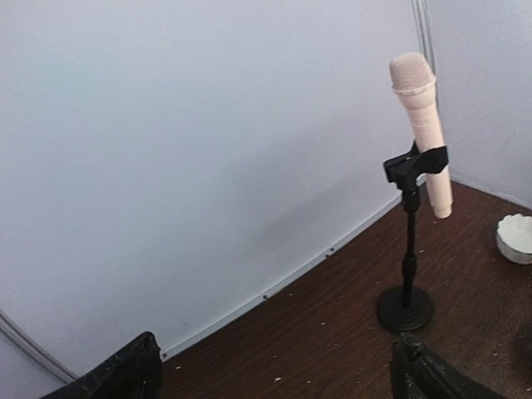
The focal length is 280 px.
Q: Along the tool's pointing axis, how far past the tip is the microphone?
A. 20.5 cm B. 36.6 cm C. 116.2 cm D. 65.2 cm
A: A.
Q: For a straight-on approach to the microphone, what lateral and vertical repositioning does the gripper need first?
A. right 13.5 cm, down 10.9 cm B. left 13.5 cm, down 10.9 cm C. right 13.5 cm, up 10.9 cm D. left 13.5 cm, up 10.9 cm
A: C.
